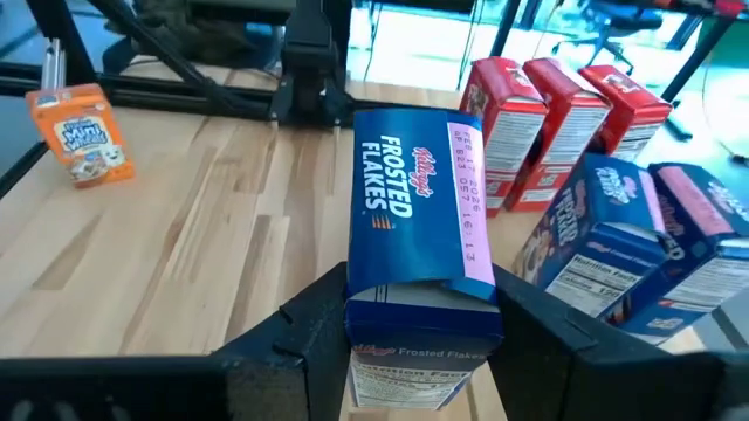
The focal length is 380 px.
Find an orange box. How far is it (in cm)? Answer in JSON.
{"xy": [71, 110], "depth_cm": 44.3}
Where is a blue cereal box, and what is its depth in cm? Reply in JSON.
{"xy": [700, 278], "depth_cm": 21.0}
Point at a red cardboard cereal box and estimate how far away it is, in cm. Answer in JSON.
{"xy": [640, 111], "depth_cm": 30.1}
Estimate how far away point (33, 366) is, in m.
0.035
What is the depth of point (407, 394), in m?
0.128
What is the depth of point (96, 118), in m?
0.465
